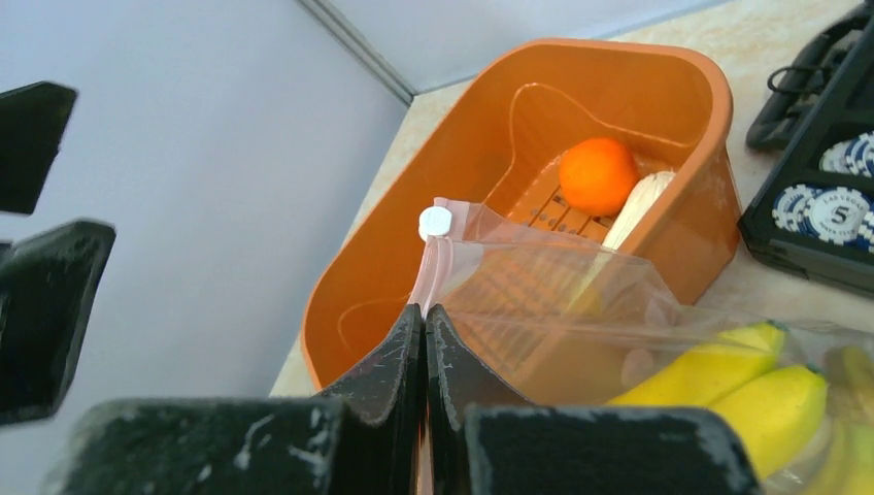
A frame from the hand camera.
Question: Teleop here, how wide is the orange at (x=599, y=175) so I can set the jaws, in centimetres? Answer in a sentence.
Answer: Measured across, the orange at (x=599, y=175) comes to 7.0 centimetres.

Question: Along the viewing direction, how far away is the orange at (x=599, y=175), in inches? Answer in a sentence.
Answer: The orange at (x=599, y=175) has a depth from the camera of 16.1 inches.

